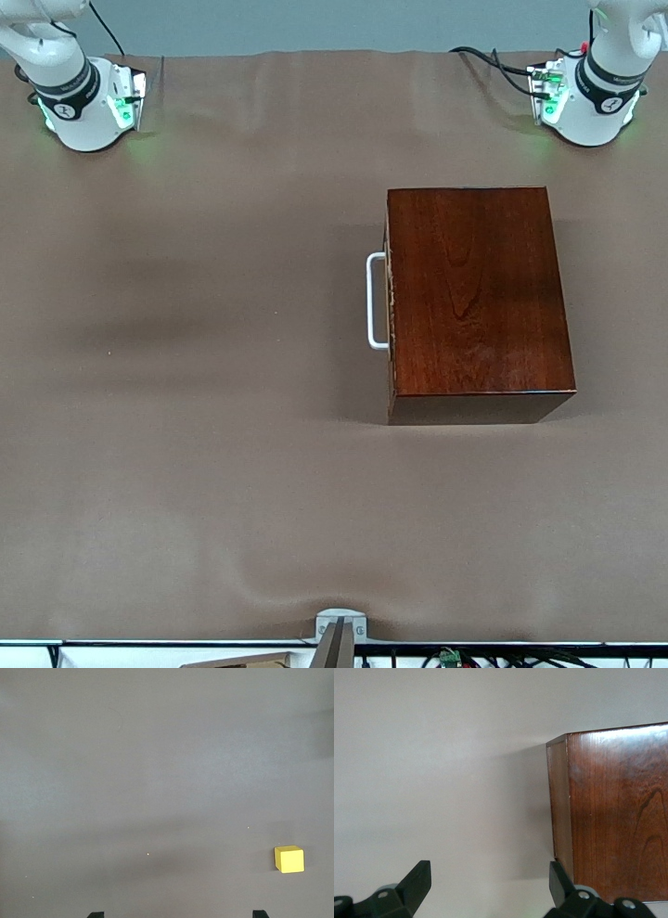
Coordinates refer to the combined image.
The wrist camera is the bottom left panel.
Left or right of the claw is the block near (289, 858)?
right
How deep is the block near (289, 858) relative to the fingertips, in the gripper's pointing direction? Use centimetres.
37.9 centimetres
